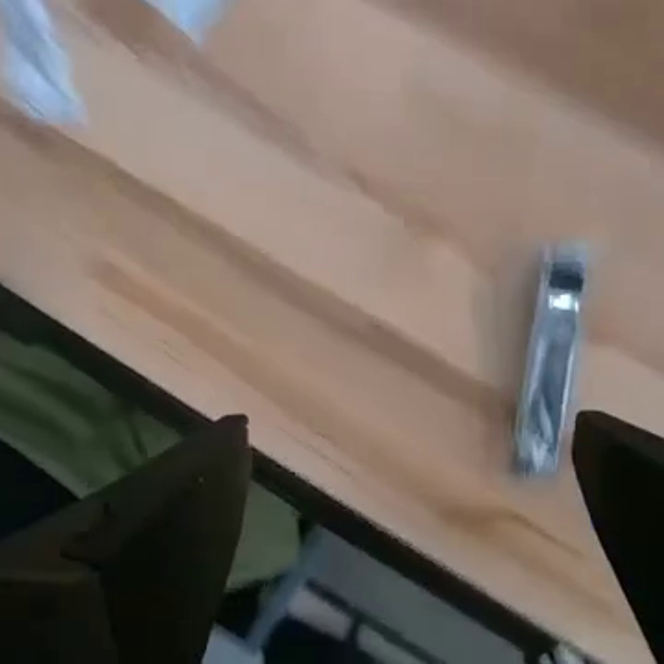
- the table-edge sachet located at (552, 360) approach-axis distance ahead of gripper: 0.071 meters
- the table-edge sachet located at (552, 360) lateral side relative to the gripper: right
